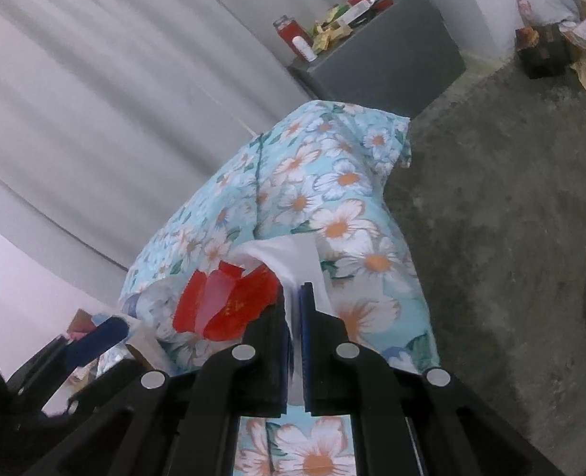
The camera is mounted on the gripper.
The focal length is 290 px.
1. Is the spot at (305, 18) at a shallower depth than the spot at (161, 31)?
No
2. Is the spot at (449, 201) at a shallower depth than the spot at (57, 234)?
Yes
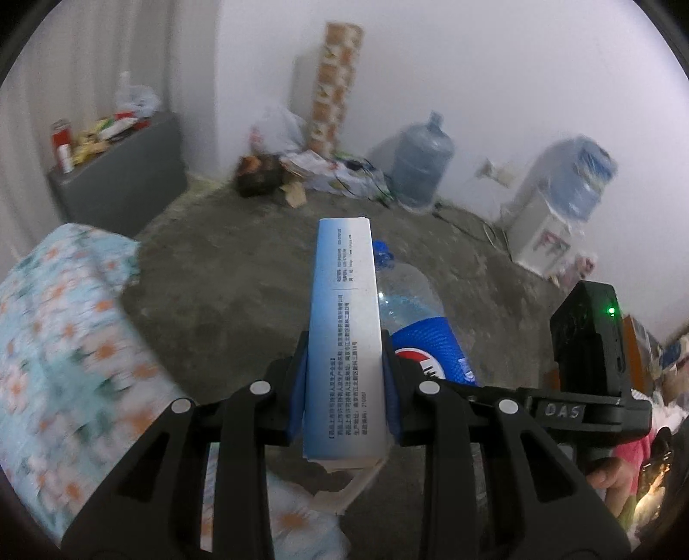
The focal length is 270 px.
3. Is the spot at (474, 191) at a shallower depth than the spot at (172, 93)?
No
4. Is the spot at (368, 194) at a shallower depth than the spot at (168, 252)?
No
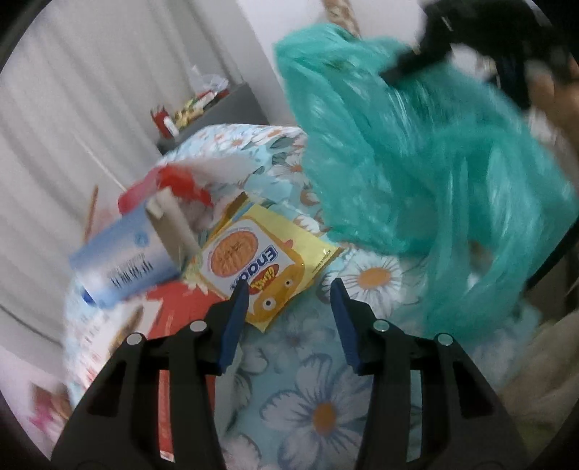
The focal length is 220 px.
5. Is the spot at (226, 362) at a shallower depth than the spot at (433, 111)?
Yes
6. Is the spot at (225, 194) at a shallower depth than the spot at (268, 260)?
No
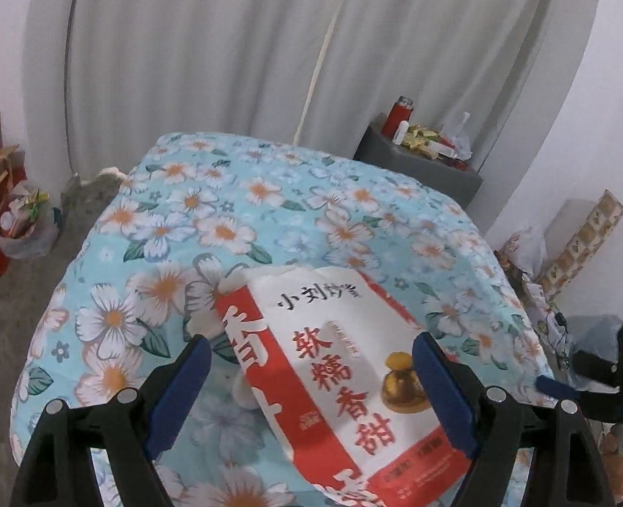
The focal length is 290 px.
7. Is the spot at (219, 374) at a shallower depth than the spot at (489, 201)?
Yes
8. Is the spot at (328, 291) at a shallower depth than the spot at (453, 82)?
Yes
